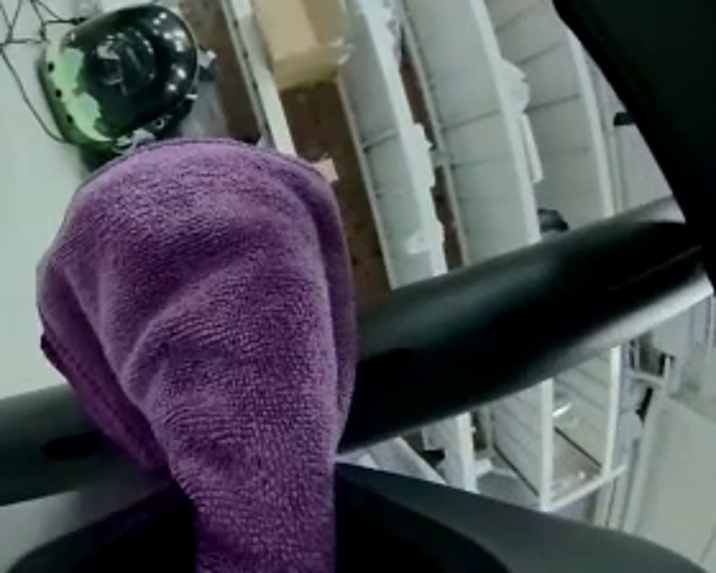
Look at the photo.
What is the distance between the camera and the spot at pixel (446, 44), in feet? 5.1 feet
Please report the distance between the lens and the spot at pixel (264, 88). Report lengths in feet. 3.7 feet
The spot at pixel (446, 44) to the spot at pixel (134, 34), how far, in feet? 4.4 feet
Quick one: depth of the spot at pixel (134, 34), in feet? 2.2 feet
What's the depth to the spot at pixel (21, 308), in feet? 1.7 feet
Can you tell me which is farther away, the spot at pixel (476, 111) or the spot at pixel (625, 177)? The spot at pixel (625, 177)
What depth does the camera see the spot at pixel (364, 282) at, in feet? 6.8 feet
